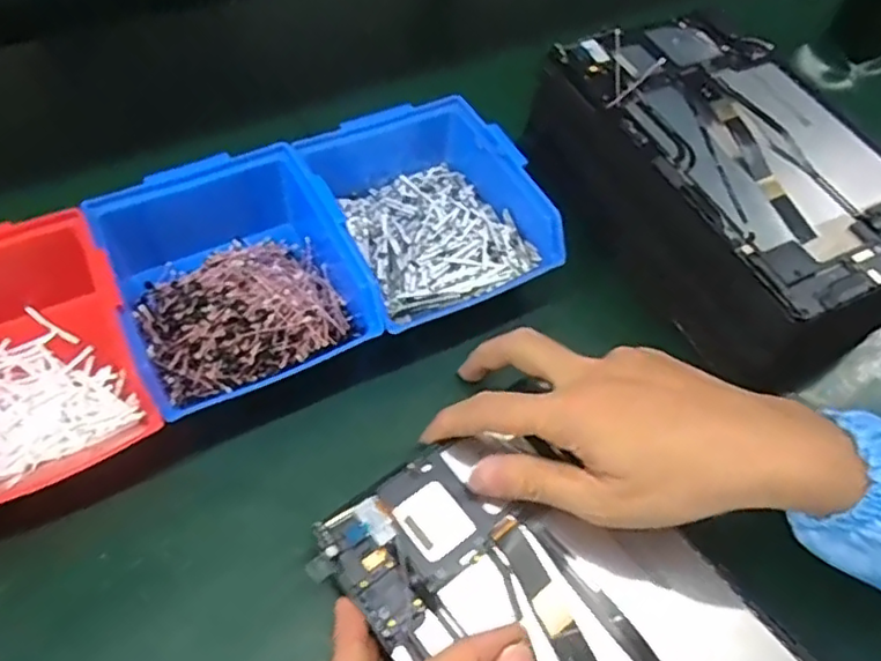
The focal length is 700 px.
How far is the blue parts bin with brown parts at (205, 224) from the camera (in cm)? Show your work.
Endpoints: (121, 327), (347, 241)
True size ≈ 14.0 cm
Size in pixels = √((347 - 121)² + (327 - 241)²) = 242 px
Depth = focal length × true size / size in pixels = 700 × 14.0 / 242 = 40.5 cm
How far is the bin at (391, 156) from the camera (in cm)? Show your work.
Endpoints: (387, 109), (486, 300)
True size ≈ 13.5 cm
Size in pixels = √((486 - 387)² + (300 - 109)²) = 215 px
Depth = focal length × true size / size in pixels = 700 × 13.5 / 215 = 44.0 cm
